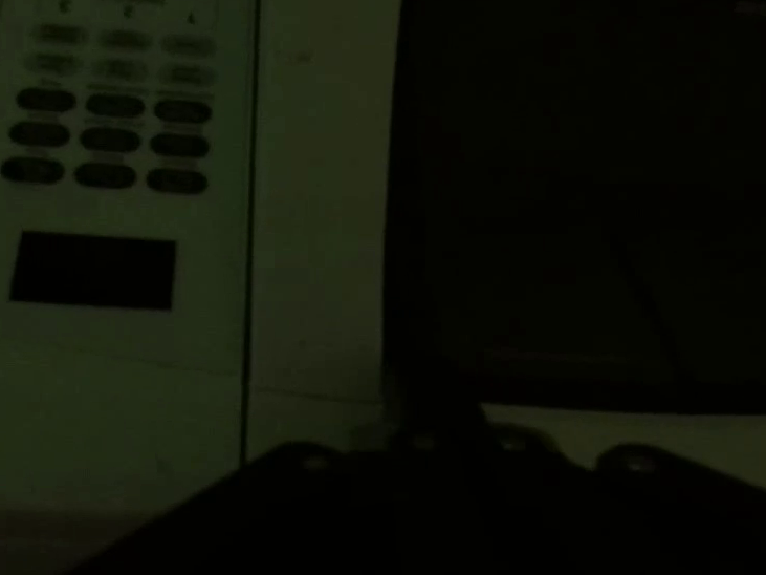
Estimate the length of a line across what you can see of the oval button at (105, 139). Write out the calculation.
Actual size ≈ 1.5 cm
Opposite edges: (82, 139), (139, 139)
Size in the image = 139 - 82 = 57 px
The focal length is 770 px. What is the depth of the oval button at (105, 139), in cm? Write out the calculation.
Distance = focal length * actual size / size in the image = 770 * 1.5 / 57 = 20.3 cm
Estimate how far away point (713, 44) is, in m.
0.258
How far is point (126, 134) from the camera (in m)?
0.203
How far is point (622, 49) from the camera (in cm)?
25.1
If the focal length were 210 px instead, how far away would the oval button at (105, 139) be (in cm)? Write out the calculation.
Distance = focal length * actual size / size in the image = 210 * 1.5 / 57 = 5.5 cm
